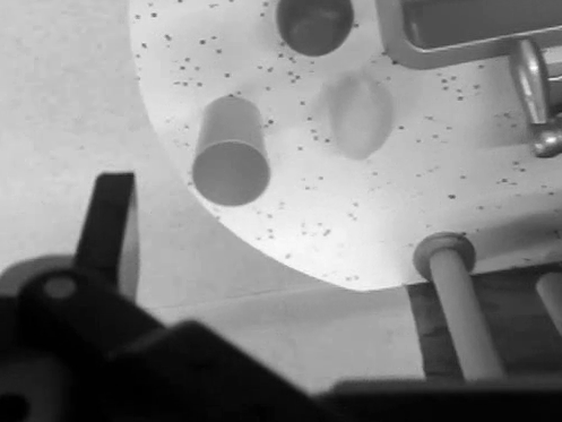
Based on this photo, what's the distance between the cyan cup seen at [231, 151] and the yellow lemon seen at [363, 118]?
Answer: 0.090 meters
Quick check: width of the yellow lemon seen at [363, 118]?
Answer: 0.040 meters
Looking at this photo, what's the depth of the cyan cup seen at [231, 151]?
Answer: 0.488 meters
